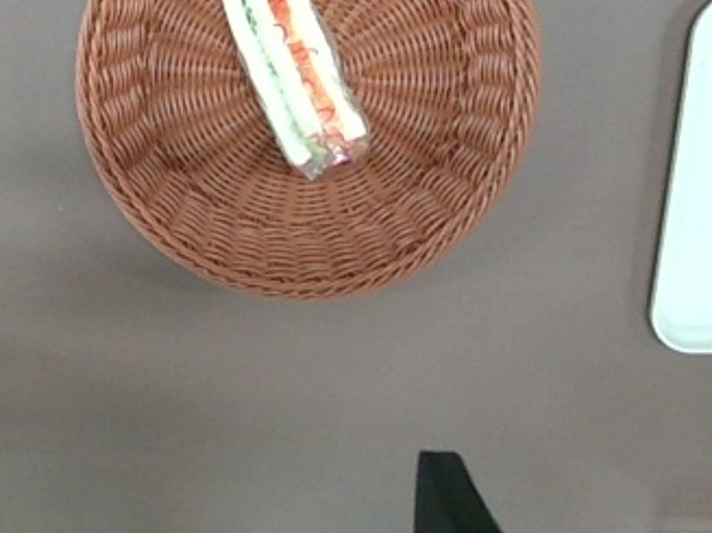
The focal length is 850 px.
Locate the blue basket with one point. No blue basket in view, so I can't say.
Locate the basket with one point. (x=310, y=64)
